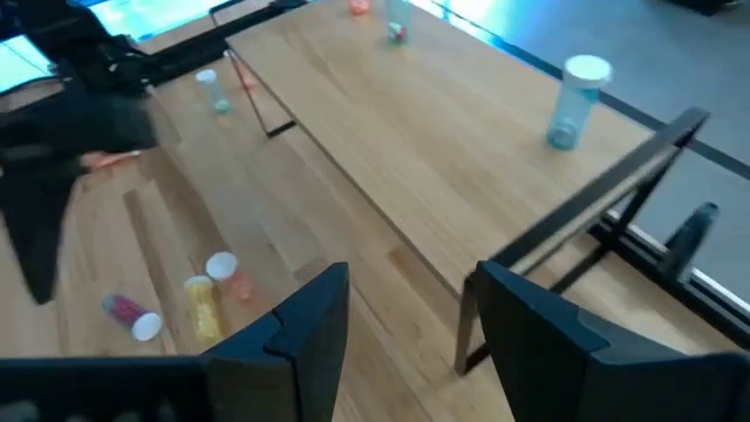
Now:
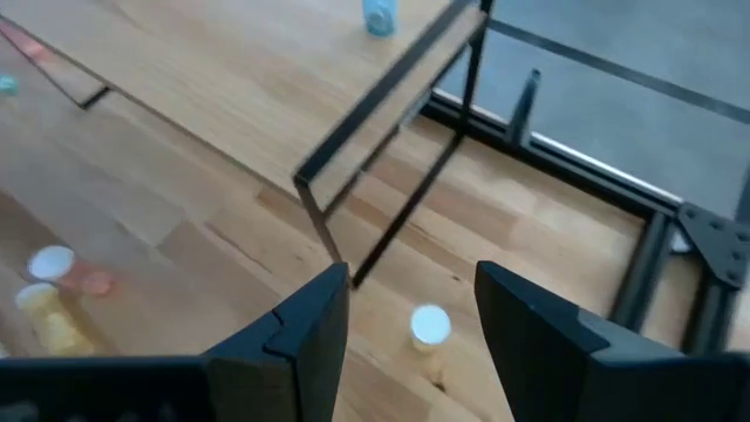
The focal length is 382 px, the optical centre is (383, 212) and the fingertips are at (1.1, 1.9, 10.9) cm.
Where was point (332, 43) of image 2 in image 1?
[511, 147]
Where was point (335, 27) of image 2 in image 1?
[517, 131]
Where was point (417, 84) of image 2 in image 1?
[594, 210]
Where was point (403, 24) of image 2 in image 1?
[586, 142]
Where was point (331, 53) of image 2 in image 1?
[508, 156]
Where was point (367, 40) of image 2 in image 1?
[545, 150]
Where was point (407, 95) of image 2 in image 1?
[582, 218]
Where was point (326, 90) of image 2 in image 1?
[499, 192]
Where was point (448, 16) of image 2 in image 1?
[645, 152]
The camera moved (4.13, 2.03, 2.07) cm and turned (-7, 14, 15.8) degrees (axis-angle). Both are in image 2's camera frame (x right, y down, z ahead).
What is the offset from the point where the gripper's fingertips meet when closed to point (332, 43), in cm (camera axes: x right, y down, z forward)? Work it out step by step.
Same point in image 1: (511, 147)
Lens distortion: small
With the camera's turn undone = (511, 147) rotated by (7, -14, -15.8) degrees = (388, 82)
Shift in x = 388 - 332 = 56 px
Pixels from centre = 388 - 383 = 5 px
Depth = (focal length × move right - pixels from centre × move ahead) / shift = (382 × 4.13 - 5 × 2.07) / 56 = (1577.66 - 10.35) / 56 = 1567.31 / 56 = 28.0 cm
Right of the camera = (x - centre x) × depth / focal length = (332 - 383) × 28.0 / 382 = -3.7 cm
Down from the camera = (y - centre y) × depth / focal length = (43 - 212) × 28.0 / 382 = -12.4 cm
Offset = (right, down, depth) - fingertips = (-3.7, -12.4, 28.0) - (1.1, 1.9, 10.9) = (-4.8, -14.3, 17.1) cm
Between the fingers? no
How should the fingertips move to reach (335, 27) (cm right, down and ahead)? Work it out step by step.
Same point in image 1: (517, 131)
Lens distortion: small
With the camera's turn undone = (517, 131) rotated by (7, -14, -15.8) degrees = (390, 65)
Shift in x = 390 - 335 = 55 px
Pixels from centre = 390 - 383 = 7 px
Depth = (focal length × move right - pixels from centre × move ahead) / shift = (382 × 4.13 - 7 × 2.07) / 55 = (1577.66 - 14.49) / 55 = 1563.17 / 55 = 28.4 cm
Right of the camera = (x - centre x) × depth / focal length = (335 - 383) × 28.4 / 382 = -3.6 cm
Down from the camera = (y - centre y) × depth / focal length = (27 - 212) × 28.4 / 382 = -13.8 cm
Offset = (right, down, depth) - fingertips = (-3.6, -13.8, 28.4) - (1.1, 1.9, 10.9) = (-4.7, -15.7, 17.5) cm
Between the fingers? no
